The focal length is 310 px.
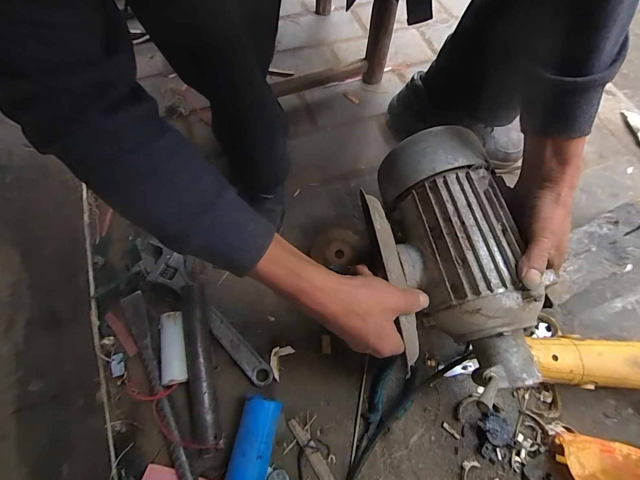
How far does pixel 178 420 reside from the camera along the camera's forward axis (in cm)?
41.8

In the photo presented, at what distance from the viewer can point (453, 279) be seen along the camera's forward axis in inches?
13.89

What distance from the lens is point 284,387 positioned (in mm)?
445

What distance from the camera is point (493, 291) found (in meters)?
0.33

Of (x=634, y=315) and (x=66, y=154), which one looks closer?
(x=66, y=154)

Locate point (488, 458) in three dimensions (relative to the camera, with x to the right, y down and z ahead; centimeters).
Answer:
(22.9, 29.6, 42.1)

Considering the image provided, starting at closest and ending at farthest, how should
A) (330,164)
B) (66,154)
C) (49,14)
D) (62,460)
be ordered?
(49,14)
(66,154)
(62,460)
(330,164)

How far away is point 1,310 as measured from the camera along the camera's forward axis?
349mm

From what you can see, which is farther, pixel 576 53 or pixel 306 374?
pixel 306 374

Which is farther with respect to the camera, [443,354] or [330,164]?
[330,164]

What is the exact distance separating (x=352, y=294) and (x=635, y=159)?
0.80 metres

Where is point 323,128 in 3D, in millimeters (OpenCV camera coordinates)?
(8, -235, 652)

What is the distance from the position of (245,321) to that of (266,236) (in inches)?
10.33

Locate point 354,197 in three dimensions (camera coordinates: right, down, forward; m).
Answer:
(0.065, -0.079, 0.569)

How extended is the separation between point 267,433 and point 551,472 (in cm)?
38.2

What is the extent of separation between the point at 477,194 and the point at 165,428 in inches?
19.60

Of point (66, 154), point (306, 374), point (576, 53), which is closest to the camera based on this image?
point (66, 154)

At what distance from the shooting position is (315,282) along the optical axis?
25.2 cm

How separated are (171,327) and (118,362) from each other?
100 mm

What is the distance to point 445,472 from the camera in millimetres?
413

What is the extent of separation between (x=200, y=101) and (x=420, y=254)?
22.97 inches

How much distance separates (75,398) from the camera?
38.8 cm

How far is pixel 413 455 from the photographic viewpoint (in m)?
0.42
